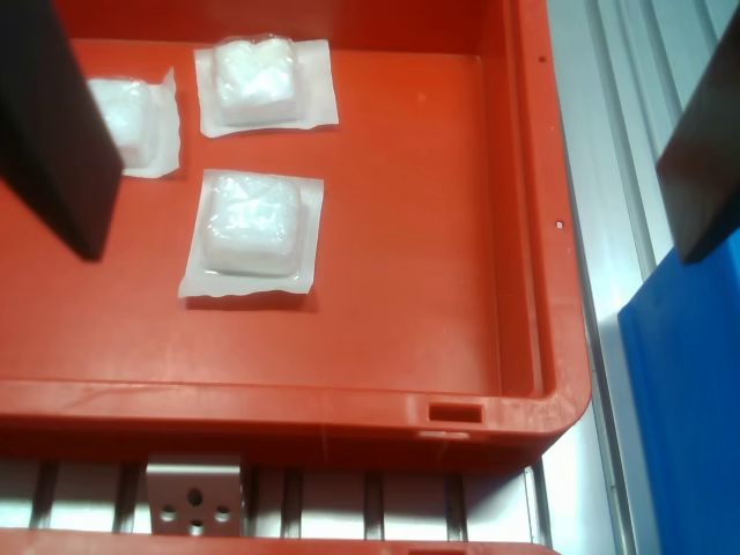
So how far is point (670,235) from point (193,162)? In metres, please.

A straight line from point (670,235) to point (193,162) would be 0.286 metres long.

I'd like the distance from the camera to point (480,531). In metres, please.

As far as I can tell, point (480,531) is 0.335 metres from the camera.

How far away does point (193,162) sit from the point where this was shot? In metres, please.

From where the picture was taken, point (193,162) is about 0.428 metres away.

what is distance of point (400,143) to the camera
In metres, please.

As far as I can tell, point (400,143) is 0.440 metres from the camera.

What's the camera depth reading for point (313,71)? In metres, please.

From the viewpoint of this photo, point (313,71) is 0.458 metres away.

